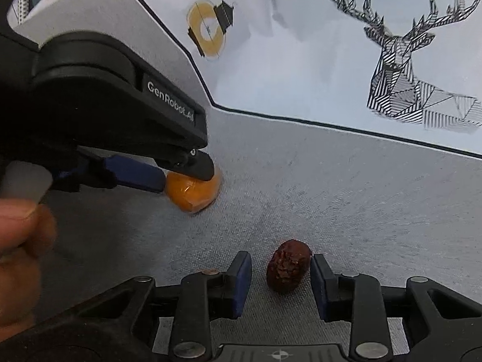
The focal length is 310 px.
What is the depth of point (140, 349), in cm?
5.4
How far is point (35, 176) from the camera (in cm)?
9.8
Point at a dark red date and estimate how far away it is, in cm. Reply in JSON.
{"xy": [287, 270], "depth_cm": 16.9}
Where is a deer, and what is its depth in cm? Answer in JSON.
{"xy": [408, 47], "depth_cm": 29.1}
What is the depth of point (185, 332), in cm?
6.4
